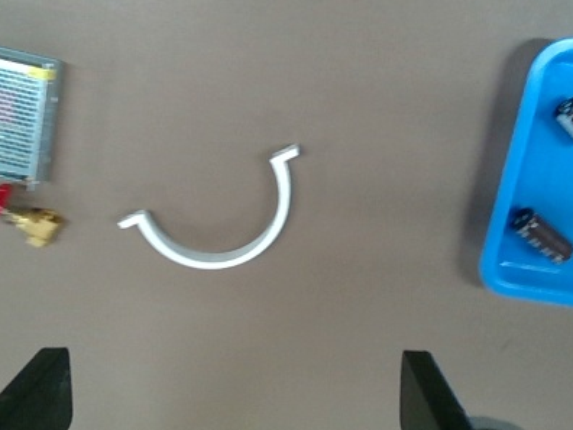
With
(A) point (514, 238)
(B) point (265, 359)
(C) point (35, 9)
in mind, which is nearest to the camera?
(C) point (35, 9)

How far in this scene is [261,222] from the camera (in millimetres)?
603

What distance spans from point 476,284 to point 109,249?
40.4 centimetres

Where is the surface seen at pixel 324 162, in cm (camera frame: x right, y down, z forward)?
(3.9, -5.5, 58.1)

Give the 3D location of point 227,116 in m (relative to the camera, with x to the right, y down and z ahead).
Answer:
(-0.060, -0.101, 0.565)

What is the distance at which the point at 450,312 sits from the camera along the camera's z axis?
637mm

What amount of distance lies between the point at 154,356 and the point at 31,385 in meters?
0.552

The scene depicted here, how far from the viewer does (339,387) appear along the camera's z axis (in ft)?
2.196

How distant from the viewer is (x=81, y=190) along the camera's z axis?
593mm

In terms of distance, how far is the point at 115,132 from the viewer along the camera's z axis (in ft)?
1.873

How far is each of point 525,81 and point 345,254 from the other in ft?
0.833

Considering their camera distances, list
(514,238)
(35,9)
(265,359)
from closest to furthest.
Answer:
(35,9) < (514,238) < (265,359)

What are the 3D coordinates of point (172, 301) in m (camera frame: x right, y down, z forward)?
(-0.127, 0.096, 0.635)

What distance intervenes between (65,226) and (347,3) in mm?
378

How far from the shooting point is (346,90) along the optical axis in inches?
21.88

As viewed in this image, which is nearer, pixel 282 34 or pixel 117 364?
pixel 282 34

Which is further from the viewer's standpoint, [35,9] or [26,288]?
[26,288]

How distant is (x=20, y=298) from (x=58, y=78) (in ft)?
0.845

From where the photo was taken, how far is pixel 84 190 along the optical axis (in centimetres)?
59.2

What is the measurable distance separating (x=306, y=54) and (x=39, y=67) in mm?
256

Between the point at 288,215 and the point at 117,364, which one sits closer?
the point at 288,215

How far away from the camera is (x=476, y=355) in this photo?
0.655 meters

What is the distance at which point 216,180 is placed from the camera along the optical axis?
0.587 m
